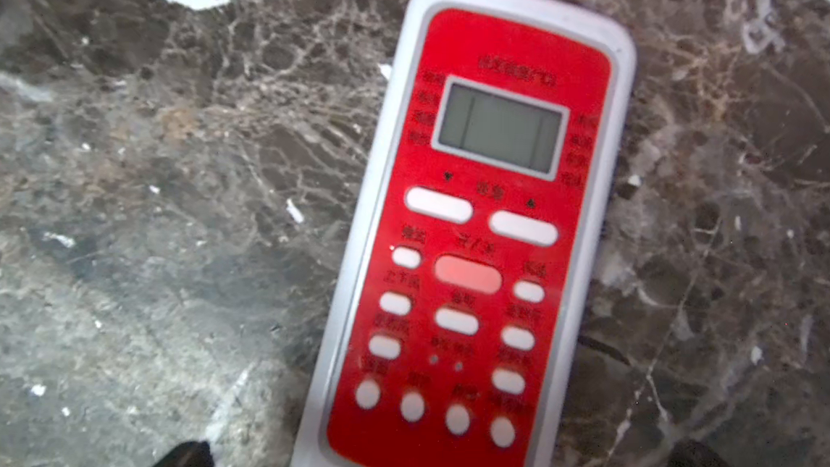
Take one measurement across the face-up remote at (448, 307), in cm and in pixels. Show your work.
True size ≈ 5.3 cm
Opposite edges: (338, 282), (576, 336)
Size in the image = √((576 - 338)² + (336 - 282)²) = 244 px
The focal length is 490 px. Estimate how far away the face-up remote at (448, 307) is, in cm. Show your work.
Depth = focal length · true size / size in the image = 490 · 5.3 / 244 = 10.6 cm
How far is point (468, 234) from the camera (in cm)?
10.6
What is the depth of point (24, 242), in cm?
12.1
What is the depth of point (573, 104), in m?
0.109
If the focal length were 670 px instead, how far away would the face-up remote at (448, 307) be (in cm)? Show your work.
Depth = focal length · true size / size in the image = 670 · 5.3 / 244 = 14.6 cm
